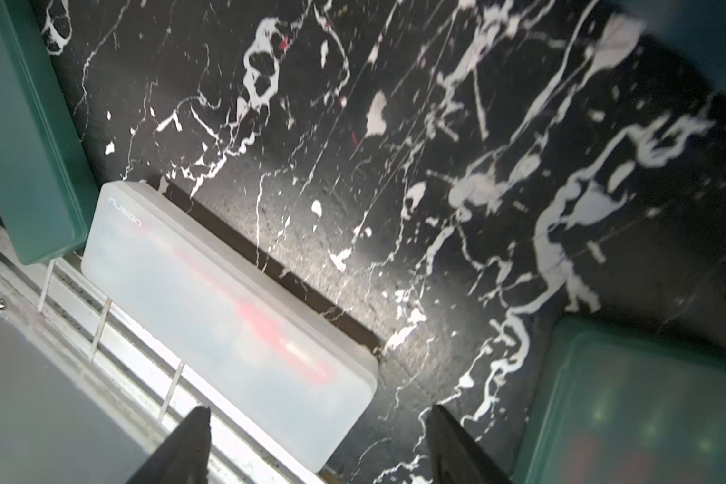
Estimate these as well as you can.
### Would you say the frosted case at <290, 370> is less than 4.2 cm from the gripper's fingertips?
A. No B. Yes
A

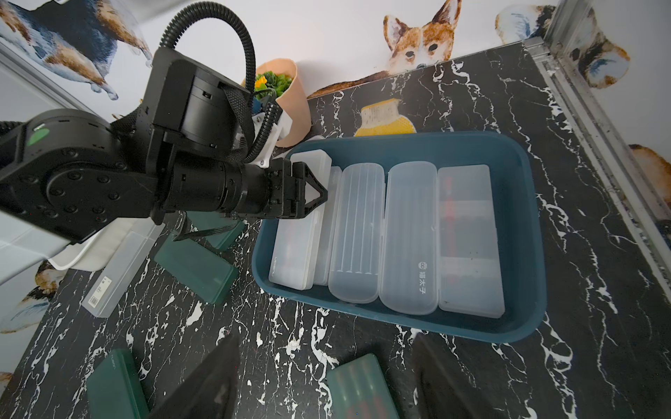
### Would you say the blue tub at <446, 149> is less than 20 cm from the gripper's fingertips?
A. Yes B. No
B

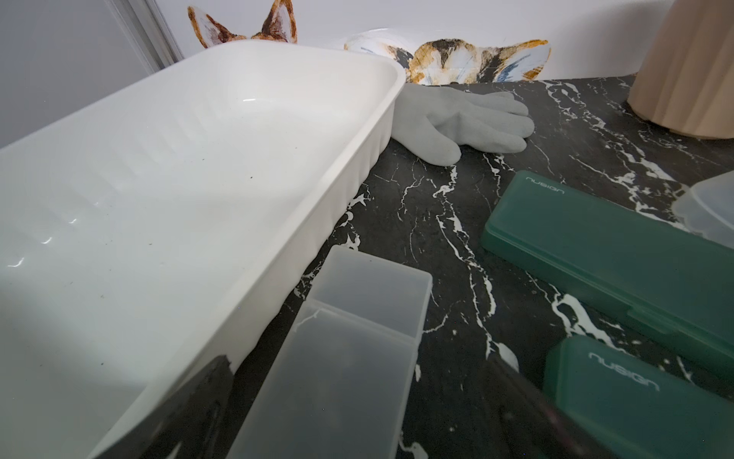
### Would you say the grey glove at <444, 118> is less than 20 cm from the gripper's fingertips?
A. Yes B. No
B

